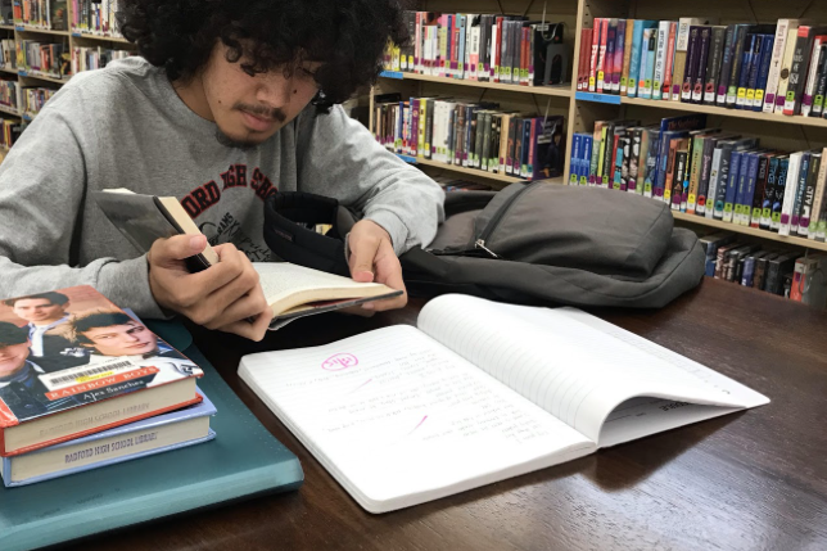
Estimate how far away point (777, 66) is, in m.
2.326
